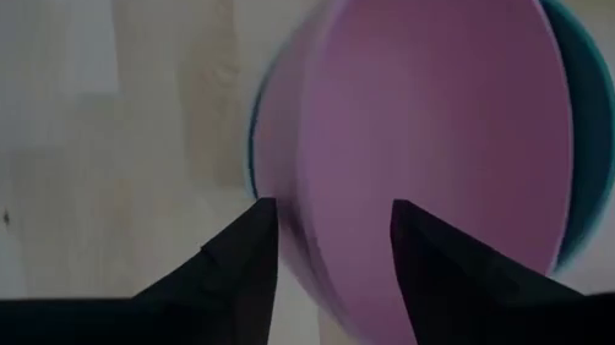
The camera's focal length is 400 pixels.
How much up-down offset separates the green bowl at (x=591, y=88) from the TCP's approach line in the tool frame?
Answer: Viewed through the wrist-mounted camera, the green bowl at (x=591, y=88) is displaced vertically from the gripper's boresight by 17 mm up.
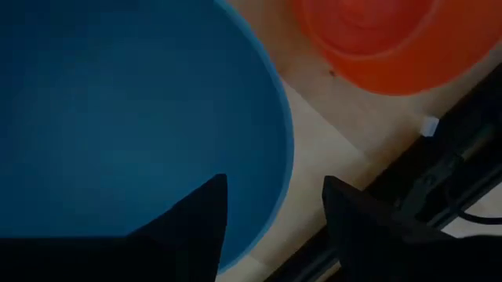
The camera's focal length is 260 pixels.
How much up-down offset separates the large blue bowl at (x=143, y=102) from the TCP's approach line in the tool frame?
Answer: Viewed through the wrist-mounted camera, the large blue bowl at (x=143, y=102) is displaced vertically from the gripper's boresight by 22 mm up.
